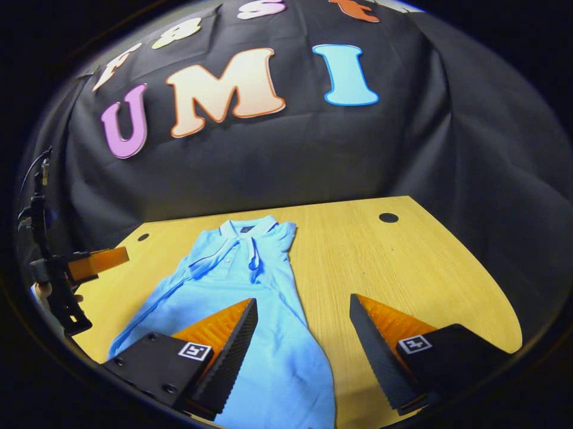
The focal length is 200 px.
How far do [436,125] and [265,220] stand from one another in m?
0.73

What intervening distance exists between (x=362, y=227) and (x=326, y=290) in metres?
0.22

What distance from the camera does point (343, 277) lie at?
30.9 cm

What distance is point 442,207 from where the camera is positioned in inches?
23.81

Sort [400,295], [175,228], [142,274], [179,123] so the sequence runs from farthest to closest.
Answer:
[175,228]
[179,123]
[142,274]
[400,295]

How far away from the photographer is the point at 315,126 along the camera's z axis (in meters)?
0.49

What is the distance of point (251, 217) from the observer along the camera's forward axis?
1.933 feet

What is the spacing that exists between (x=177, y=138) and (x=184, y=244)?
1.233ft

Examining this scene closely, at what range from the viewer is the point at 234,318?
10.6 cm

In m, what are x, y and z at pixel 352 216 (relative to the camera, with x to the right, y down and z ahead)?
(0.179, 0.006, 0.498)

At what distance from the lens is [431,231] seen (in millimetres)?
366

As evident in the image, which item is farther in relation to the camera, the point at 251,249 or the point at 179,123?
the point at 179,123

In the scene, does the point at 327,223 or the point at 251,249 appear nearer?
the point at 251,249

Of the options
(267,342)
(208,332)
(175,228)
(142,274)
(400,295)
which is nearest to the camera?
(208,332)

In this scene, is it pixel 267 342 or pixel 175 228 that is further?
pixel 175 228

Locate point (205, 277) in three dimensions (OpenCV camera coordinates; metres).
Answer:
(-0.170, 0.147, 0.351)

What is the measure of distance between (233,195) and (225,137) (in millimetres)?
213

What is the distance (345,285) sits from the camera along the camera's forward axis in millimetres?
292

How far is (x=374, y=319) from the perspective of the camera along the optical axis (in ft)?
0.30

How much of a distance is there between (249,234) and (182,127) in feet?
1.43

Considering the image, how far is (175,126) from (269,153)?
1.098ft

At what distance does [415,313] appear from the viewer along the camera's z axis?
201mm

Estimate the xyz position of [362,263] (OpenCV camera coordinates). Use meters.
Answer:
(0.143, 0.106, 0.330)
